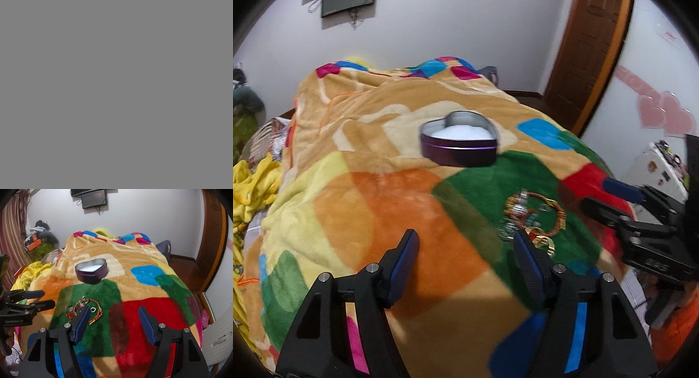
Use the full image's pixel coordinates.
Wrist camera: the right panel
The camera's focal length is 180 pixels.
How much farther from the viewer is the purple heart-shaped tin at (459,144) than the point at (497,237) in centimeters? Digits only. -> 4.1
How much farther from the viewer is the point at (352,84) than the point at (432,328) in centimeters? Digits only. -> 31.4
How much farther from the viewer is the point at (539,84) than the point at (531,333) in centimeters? Digits only. -> 179.1
How much farther from the viewer is the point at (487,185) than the point at (446,258) in centimeters? Digits only. -> 7.4
